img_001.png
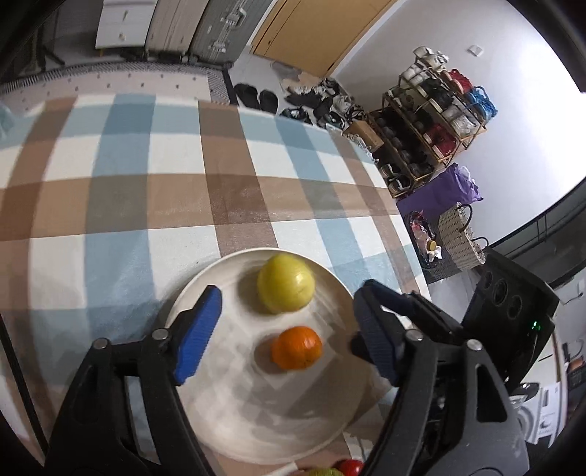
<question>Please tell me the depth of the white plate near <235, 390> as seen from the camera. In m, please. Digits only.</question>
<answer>0.146</answer>
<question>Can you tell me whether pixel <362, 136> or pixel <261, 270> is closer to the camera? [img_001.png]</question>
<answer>pixel <261, 270></answer>
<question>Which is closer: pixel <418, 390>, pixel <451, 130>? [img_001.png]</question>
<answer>pixel <418, 390></answer>
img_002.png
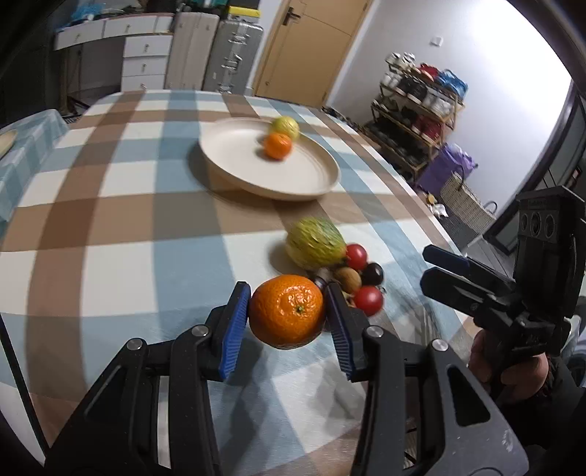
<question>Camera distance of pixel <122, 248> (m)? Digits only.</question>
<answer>0.153</answer>
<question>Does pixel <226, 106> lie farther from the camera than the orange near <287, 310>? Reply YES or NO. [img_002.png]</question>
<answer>YES</answer>
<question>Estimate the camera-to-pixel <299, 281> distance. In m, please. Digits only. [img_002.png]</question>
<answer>0.117</answer>
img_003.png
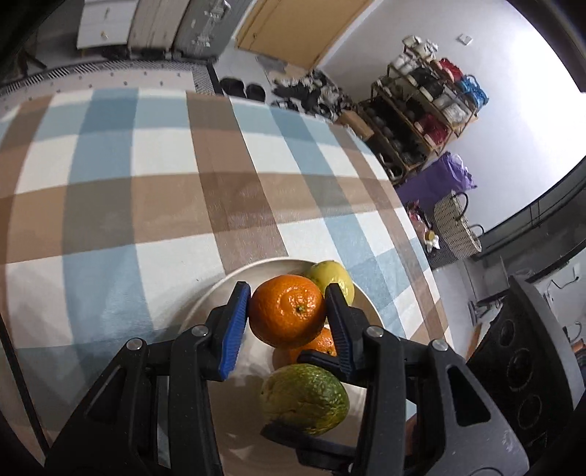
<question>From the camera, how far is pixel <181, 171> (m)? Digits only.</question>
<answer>0.188</answer>
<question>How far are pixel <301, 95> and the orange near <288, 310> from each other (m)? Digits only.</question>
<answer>1.555</answer>
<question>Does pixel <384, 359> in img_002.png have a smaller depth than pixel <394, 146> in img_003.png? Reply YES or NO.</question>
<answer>YES</answer>
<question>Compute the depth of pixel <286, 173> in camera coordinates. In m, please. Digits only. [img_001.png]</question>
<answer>0.299</answer>
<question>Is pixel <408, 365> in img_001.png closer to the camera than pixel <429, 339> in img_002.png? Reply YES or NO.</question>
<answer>YES</answer>
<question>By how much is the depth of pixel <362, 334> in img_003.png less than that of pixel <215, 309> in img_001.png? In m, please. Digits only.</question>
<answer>0.022</answer>
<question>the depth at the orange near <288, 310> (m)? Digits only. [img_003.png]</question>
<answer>0.104</answer>
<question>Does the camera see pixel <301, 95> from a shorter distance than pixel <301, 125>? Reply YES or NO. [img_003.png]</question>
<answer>NO</answer>
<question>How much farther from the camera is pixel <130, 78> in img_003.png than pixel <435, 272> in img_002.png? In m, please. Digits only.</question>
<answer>0.621</answer>
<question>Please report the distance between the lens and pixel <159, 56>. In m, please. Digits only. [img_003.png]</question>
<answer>0.877</answer>
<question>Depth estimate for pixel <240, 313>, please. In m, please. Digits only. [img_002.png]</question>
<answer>0.102</answer>
